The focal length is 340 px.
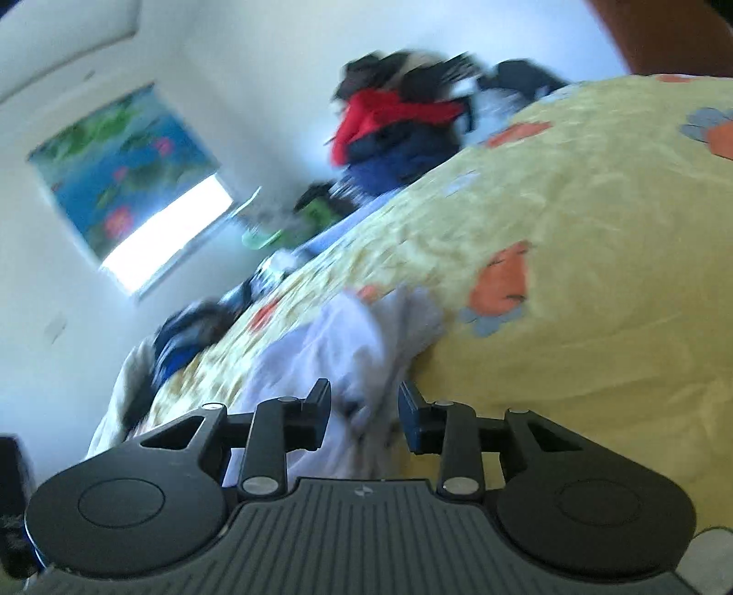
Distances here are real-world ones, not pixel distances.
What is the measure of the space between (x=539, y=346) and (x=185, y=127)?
3.02 m

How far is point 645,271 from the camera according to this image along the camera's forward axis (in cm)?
13.6

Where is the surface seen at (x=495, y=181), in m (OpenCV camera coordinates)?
(0.169, -0.158, 0.386)

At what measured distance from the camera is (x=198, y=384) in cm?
62.0

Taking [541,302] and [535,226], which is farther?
[535,226]

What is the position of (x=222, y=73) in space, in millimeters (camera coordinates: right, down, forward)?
(-1231, -2066, 2324)

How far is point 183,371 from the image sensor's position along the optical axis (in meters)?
0.73

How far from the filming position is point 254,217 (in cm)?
219.0

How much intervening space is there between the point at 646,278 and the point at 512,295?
0.09m

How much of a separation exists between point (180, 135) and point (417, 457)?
9.670ft

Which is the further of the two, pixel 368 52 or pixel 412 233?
pixel 368 52

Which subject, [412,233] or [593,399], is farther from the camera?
[412,233]

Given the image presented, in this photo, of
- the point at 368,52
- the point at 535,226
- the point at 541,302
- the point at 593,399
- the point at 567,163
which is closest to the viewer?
the point at 593,399

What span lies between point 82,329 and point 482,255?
2330mm

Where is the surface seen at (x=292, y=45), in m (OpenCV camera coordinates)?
(-0.493, -1.878, 1.881)

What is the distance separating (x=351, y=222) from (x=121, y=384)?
1.02 metres

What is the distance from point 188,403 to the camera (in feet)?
1.75

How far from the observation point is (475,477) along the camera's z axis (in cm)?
5.9

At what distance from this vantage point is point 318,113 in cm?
223.2

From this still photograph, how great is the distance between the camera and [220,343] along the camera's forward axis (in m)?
0.76

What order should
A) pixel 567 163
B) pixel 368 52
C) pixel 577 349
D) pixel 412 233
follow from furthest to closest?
pixel 368 52
pixel 412 233
pixel 567 163
pixel 577 349

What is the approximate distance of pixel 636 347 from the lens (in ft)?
0.38

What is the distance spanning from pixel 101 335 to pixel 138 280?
0.46 metres
